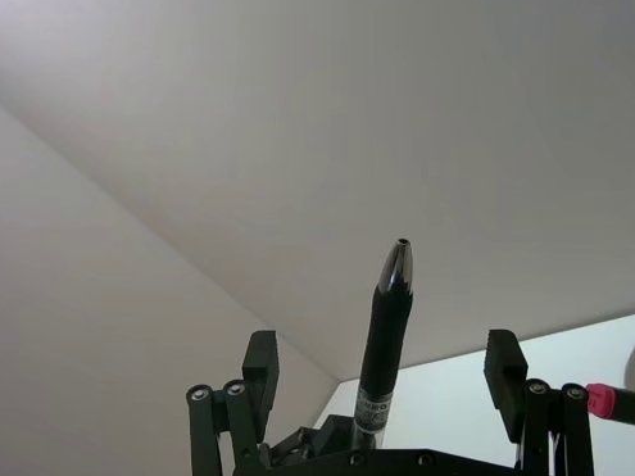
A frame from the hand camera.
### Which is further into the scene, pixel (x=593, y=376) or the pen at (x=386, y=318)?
pixel (x=593, y=376)

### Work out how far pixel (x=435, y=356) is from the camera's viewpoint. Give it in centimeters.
69.9

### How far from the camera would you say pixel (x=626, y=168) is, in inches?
13.8

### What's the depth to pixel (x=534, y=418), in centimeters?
13.6

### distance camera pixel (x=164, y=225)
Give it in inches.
34.9

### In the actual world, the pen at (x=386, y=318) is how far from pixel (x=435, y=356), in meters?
0.582

